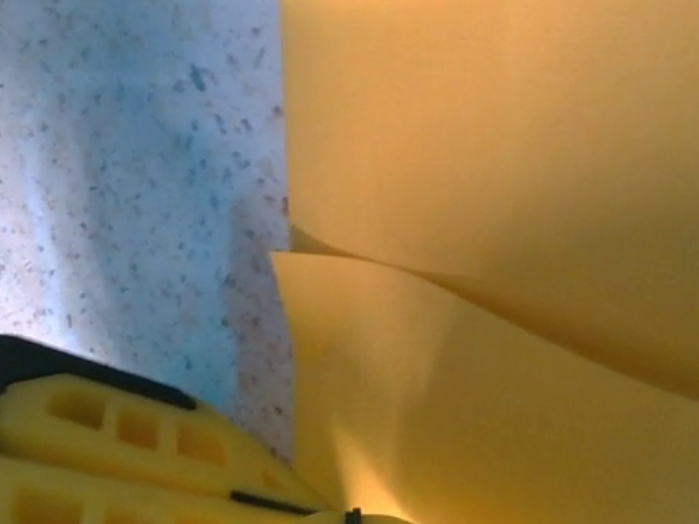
[INFO] nearer of the spot at pixel (26, 301) and the spot at pixel (340, 137): spot at pixel (340, 137)
[INFO] the spot at pixel (549, 167) depth estimate (metres): 0.07
[INFO] the spot at pixel (159, 501) distance from viewpoint (metres): 0.10
[INFO] the spot at pixel (487, 260) ↔ the spot at pixel (340, 137) distance (metres): 0.03
